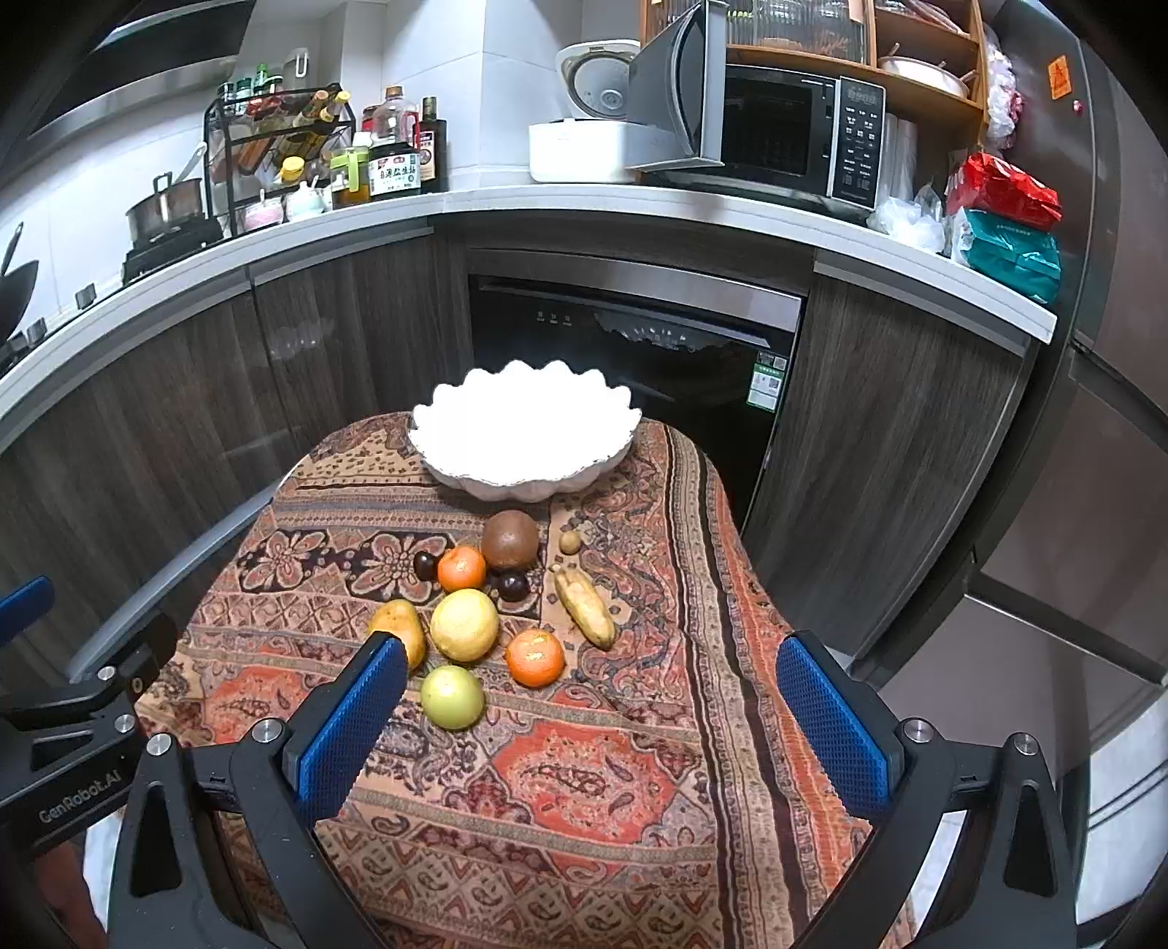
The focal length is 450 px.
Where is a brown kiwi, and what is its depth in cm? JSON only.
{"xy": [509, 535], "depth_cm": 41.6}
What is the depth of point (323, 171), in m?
0.65
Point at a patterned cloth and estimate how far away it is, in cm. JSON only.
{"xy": [650, 798], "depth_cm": 26.4}
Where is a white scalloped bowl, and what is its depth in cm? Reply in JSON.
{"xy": [582, 423], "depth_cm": 61.4}
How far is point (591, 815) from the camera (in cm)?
25.6
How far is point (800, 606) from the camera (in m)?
0.78
